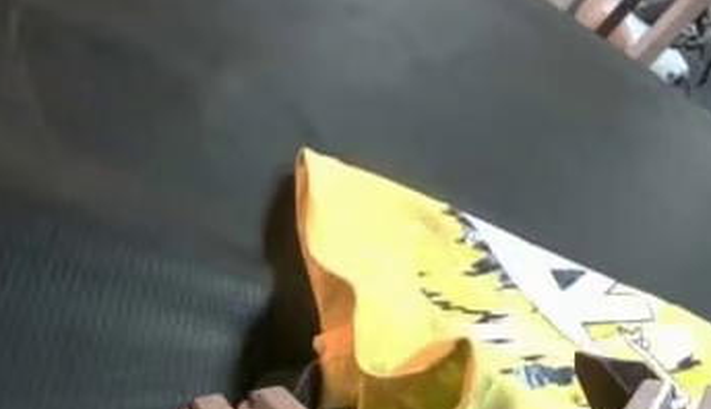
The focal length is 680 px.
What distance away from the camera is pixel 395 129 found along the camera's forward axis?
0.31 meters

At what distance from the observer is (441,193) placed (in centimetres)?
30.4

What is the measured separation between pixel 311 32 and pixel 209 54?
6.3cm

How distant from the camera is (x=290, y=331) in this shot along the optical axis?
0.22 metres

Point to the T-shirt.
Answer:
[387, 356]

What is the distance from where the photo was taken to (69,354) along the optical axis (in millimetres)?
182

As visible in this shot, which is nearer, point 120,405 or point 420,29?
point 120,405

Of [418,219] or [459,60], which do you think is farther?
[459,60]

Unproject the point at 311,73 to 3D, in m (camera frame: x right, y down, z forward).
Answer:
(-0.019, -0.058, 0.305)

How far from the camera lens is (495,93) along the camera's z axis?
0.38 meters

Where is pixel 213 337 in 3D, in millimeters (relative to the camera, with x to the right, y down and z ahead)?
(-41, 40, 207)

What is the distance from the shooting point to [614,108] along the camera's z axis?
458 millimetres

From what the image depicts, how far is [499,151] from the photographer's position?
0.35m

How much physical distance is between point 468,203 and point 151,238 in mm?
149

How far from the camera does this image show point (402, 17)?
0.38 m

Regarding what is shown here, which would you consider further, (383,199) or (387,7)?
(387,7)

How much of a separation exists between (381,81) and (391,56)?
0.02 m

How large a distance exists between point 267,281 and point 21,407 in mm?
81
